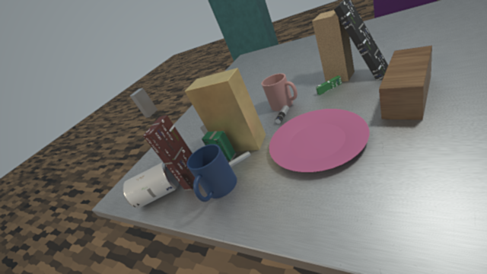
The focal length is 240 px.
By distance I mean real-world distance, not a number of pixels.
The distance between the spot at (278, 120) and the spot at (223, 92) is 0.19 m.
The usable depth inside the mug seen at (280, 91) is 0.08 m.
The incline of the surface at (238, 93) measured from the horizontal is 89 degrees.
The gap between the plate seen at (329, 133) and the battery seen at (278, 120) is 0.03 m.
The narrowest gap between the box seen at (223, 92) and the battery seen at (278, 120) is 0.05 m.
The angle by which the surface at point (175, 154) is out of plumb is 0 degrees.
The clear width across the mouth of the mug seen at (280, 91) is 0.06 m.
